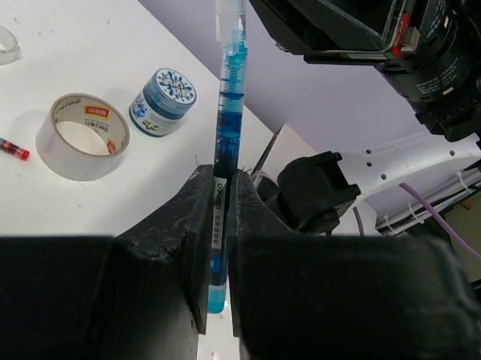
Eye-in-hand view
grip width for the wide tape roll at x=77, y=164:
7.8 cm.
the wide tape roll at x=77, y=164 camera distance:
36.9 cm.
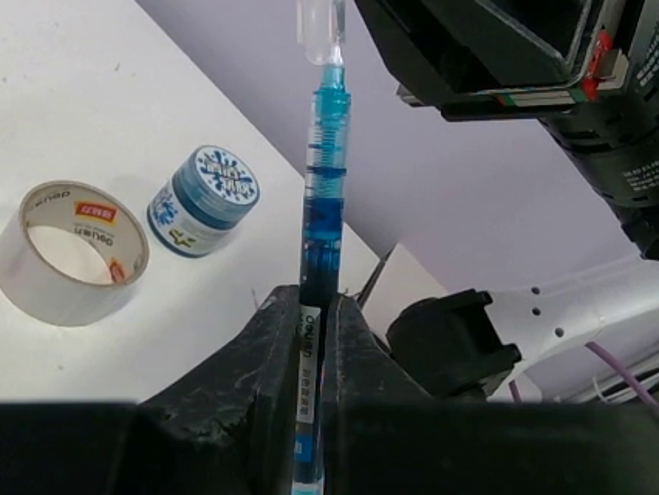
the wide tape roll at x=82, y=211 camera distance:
41.9 cm.
